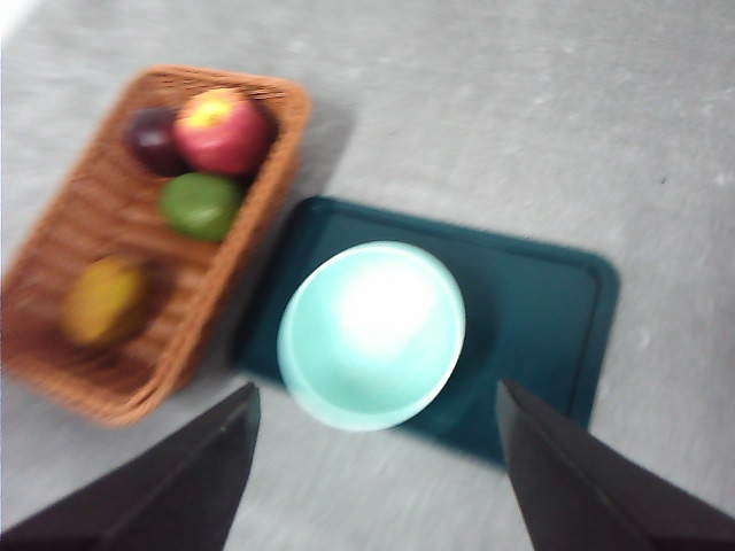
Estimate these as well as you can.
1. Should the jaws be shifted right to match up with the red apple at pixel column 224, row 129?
No
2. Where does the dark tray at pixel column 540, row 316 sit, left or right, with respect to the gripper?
Going by the photo, right.
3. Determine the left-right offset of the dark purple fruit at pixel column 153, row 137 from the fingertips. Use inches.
It's 7.4 inches left.
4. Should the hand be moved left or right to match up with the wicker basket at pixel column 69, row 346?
For the wicker basket at pixel column 69, row 346, it's left.
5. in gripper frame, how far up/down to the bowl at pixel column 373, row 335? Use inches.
In gripper coordinates, the vertical correction needed to align with the bowl at pixel column 373, row 335 is 4.4 inches down.
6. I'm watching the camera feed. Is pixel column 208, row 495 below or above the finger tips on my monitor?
Pixel column 208, row 495 appears below the finger tips in the camera image.
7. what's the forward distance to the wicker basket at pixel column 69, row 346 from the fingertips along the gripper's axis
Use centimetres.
Roughly 28.2 centimetres ahead of the tips.
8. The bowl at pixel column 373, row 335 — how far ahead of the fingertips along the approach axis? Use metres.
0.240 metres.
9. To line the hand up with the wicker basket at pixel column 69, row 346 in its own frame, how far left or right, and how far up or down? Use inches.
Go 10.2 inches left and 5.6 inches down.
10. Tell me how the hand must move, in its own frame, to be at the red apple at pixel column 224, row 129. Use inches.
The gripper should go 4.8 inches left, 1.2 inches up and 12.7 inches forward.
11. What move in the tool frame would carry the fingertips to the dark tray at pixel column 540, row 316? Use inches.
The fingertips will meet the dark tray at pixel column 540, row 316 after a gripper-frame move of 4.6 inches right, 3.6 inches down and 9.1 inches forward.
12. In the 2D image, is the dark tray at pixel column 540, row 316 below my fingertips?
No.
